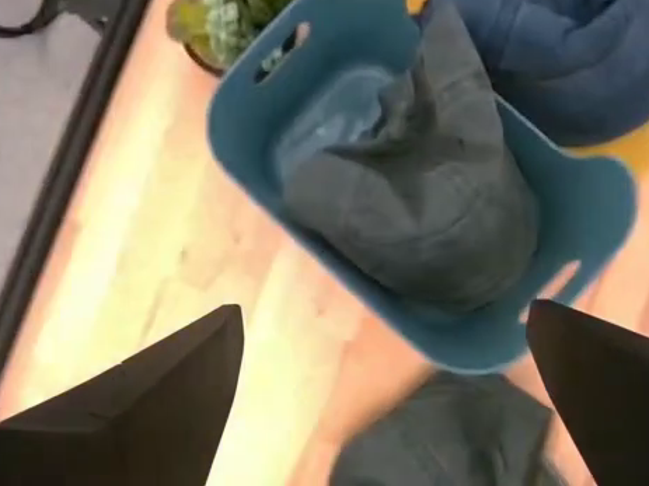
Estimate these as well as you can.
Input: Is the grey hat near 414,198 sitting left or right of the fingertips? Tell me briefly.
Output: Confirmed: right.
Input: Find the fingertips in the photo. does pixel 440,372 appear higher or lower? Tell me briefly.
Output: In the photo, pixel 440,372 appears lower than the fingertips.
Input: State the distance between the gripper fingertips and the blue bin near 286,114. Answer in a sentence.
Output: I estimate 34.1 cm.
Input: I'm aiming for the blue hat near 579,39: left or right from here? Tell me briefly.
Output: Right, as far as I can tell.
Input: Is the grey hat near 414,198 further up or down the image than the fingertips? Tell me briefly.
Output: The grey hat near 414,198 is further up in the image.
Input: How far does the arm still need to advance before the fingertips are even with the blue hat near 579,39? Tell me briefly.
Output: 24.7 cm in the pointing direction.
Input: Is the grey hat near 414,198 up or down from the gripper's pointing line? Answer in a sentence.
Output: Move the gripper down.
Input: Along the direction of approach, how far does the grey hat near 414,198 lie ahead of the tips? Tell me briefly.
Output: 20.9 cm forward.
